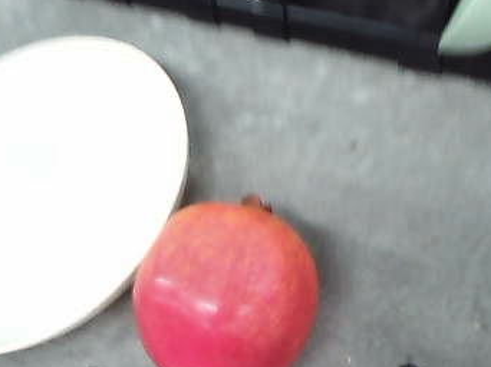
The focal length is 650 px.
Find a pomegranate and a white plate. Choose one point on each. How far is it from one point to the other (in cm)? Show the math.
Pomegranate: at (226, 296), depth ≈ 24.0 cm
White plate: at (29, 192), depth ≈ 38.8 cm
Difference across the image ≈ 13.1 cm
Depth difference = 38.8 - 24.0 = 14.8 cm
Distance = √(difference across the image² + depth difference²) = √(13.1² + 14.8²) = 19.8 cm
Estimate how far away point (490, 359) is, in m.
0.27
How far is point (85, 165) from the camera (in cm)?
38.3
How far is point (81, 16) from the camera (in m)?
0.45
